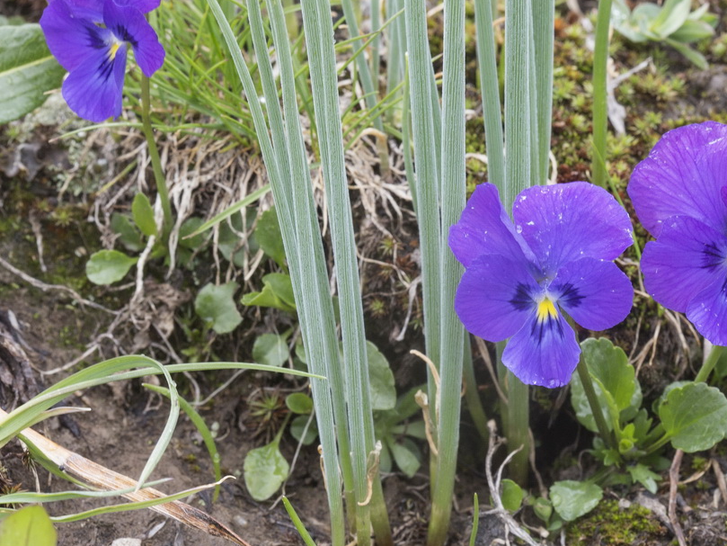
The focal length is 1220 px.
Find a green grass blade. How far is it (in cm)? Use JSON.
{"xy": [301, 256], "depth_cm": 19.4}
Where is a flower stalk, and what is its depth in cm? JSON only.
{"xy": [155, 156], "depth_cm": 23.4}
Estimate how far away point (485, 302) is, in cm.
18.8
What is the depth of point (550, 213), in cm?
18.7
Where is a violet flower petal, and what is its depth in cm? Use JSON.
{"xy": [687, 174], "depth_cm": 18.9}
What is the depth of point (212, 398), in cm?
24.8
